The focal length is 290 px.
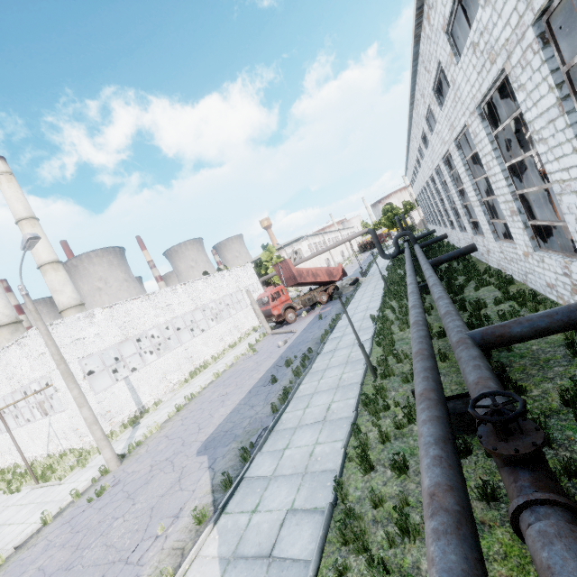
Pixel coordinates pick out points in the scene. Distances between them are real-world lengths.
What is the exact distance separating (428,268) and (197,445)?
15328mm

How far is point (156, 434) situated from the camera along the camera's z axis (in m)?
14.8

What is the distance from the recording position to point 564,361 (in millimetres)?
6867

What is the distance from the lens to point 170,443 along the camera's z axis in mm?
12805

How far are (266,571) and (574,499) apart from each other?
198 inches

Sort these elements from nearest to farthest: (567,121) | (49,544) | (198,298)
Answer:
(567,121), (49,544), (198,298)

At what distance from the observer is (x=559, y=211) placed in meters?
13.4

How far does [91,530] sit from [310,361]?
1013cm

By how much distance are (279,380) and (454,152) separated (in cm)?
1405

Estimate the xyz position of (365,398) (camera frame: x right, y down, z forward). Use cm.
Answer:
(230, 327, 861)

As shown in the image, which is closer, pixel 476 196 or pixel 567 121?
pixel 567 121

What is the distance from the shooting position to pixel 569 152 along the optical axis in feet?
19.1

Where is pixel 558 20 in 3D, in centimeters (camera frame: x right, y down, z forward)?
(525, -521, 561)

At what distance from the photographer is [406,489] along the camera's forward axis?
5496mm

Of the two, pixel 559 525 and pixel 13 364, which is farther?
pixel 13 364

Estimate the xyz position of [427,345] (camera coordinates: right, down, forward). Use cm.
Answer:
(385, 158, 798)

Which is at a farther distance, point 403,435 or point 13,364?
point 13,364

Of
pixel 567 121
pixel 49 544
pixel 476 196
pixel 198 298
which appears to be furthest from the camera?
pixel 198 298

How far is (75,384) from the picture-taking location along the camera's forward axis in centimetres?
1257

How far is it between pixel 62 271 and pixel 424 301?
42813mm

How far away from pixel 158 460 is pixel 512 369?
12803 mm

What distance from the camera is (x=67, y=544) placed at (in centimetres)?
880

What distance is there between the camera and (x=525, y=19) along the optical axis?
5430 millimetres
